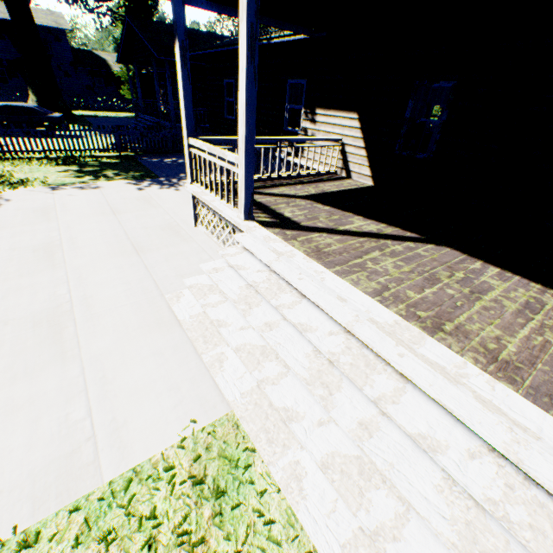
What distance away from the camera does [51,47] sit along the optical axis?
33.4 metres

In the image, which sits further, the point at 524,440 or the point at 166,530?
the point at 166,530

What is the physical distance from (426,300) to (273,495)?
2674mm

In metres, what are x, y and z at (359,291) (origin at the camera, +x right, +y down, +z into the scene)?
(0.99, 0.18, 3.31)

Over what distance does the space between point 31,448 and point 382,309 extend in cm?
372

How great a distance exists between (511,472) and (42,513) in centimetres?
362

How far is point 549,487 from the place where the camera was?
177 centimetres

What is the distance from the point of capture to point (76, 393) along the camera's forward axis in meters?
3.09

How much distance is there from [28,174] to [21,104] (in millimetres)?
9687

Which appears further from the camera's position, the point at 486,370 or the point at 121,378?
the point at 121,378

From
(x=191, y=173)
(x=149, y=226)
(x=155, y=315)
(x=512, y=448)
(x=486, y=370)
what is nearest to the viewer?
(x=512, y=448)

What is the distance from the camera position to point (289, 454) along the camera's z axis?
256 centimetres

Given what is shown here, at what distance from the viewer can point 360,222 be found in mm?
5531

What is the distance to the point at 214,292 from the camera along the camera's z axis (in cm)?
423

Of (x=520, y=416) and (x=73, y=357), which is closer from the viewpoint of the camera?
(x=520, y=416)

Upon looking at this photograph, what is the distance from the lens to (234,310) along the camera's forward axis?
3910 millimetres

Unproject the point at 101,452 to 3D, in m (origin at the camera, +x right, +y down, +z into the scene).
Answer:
(-1.65, 1.66, 2.62)

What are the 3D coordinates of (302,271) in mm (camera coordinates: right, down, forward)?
(354, -64, 3709)

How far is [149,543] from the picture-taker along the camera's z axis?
6.94ft

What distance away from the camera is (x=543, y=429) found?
200 centimetres

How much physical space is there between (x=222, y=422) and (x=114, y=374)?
4.85ft

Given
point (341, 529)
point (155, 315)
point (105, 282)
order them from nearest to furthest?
point (341, 529)
point (155, 315)
point (105, 282)

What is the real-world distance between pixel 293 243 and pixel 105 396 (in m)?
3.20
